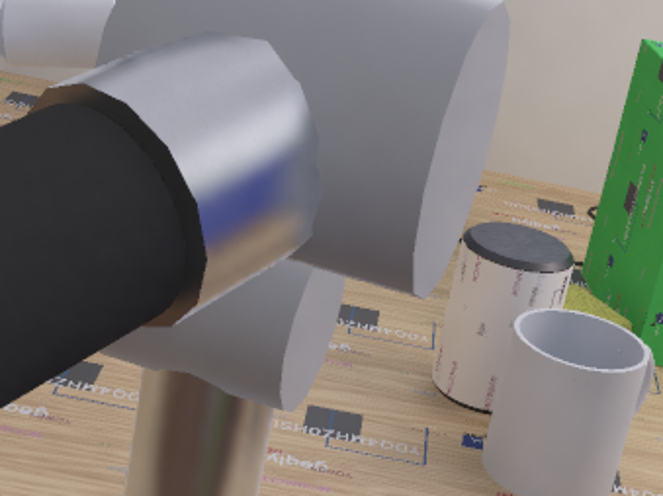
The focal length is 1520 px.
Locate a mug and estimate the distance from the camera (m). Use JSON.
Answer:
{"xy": [566, 407], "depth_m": 0.865}

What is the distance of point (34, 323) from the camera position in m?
0.310

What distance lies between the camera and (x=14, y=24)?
98.2cm

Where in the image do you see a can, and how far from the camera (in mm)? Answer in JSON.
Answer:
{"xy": [489, 305], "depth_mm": 954}

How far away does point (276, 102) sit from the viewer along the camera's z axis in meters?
0.355

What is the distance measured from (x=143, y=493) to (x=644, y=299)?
0.514 meters

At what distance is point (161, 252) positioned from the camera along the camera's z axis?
1.093 ft

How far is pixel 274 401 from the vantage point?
2.138ft

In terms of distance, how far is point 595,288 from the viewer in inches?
47.40

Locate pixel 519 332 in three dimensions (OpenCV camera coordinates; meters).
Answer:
(0.110, 0.050, 0.885)

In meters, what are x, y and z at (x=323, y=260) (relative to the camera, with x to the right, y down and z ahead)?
(-0.002, 0.003, 0.384)

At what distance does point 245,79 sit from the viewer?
13.97 inches

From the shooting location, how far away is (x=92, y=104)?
0.344m
